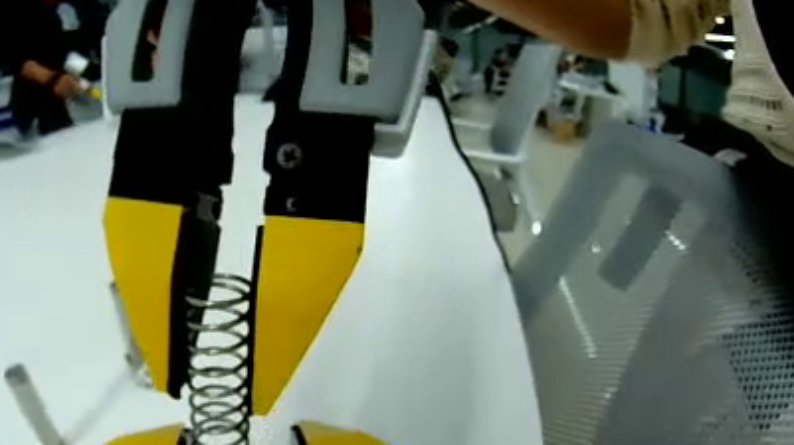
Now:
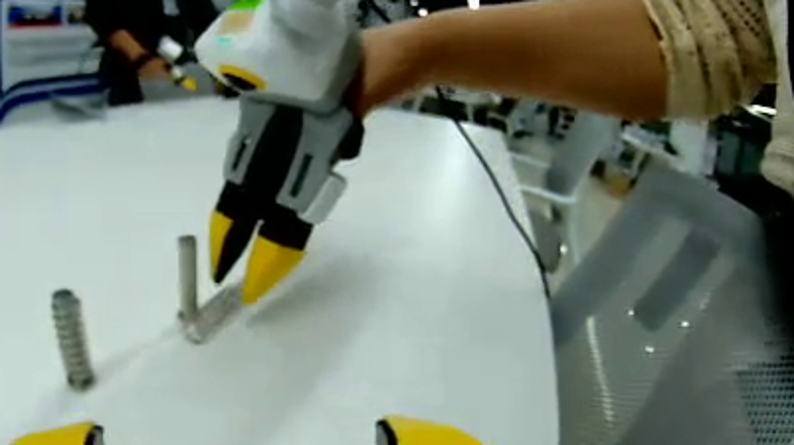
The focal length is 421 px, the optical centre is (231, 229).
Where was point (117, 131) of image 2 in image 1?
[48, 161]
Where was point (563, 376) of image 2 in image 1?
[537, 351]
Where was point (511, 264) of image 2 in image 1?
[466, 241]
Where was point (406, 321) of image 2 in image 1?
[364, 325]
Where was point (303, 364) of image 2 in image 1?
hidden
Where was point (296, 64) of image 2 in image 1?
hidden
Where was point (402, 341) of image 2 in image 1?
[362, 348]
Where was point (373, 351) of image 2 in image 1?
[332, 365]
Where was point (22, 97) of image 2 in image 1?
out of view
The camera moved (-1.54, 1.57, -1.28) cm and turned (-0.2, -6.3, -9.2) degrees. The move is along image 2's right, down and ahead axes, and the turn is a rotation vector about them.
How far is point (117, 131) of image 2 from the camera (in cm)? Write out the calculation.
Match in image 1: (48, 161)
Lens distortion: too large to triangulate
Depth by eye: about 89.4 cm
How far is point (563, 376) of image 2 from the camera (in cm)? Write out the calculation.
Match in image 1: (537, 351)
Lens distortion: too large to triangulate
Depth by eye: about 22.7 cm
